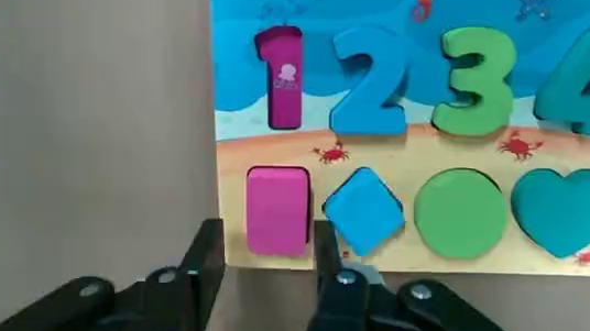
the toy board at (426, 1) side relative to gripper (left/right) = Right
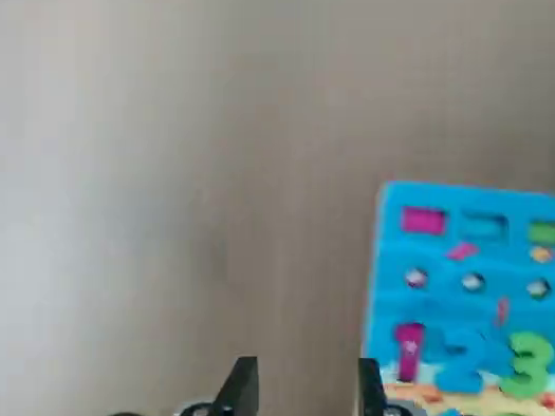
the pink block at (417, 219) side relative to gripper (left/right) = Right
